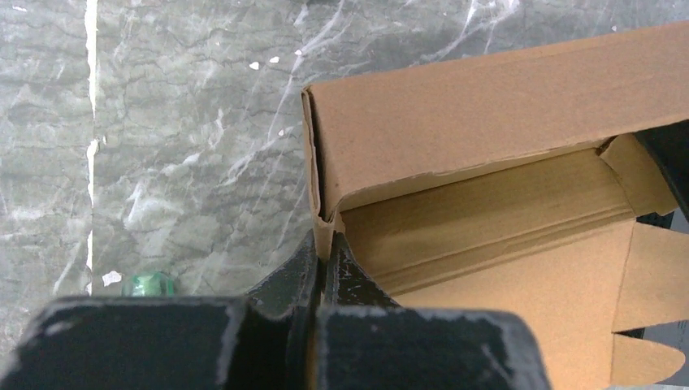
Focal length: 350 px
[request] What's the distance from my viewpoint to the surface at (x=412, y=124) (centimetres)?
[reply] 11.5 centimetres.
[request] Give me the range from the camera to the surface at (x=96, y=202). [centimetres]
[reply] 15.7 centimetres.
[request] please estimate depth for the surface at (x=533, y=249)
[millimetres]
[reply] 210 millimetres.
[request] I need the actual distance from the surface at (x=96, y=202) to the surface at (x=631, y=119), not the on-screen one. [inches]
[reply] 8.5 inches.
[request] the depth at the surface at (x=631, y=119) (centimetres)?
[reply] 11.8 centimetres.
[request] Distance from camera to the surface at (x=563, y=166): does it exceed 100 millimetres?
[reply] Yep.
